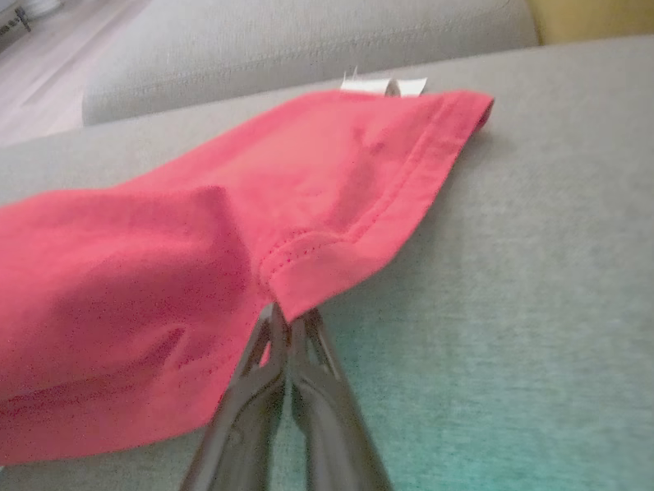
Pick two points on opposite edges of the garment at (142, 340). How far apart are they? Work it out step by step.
Physical size ≈ 9.1 cm
Opposite edges: (87, 189), (177, 435)
Size in pixels = √((177 − 87)² + (435 − 189)²) = 262 px
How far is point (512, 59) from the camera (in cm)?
24.2
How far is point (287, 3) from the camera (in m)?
0.459
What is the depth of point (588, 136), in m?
0.171
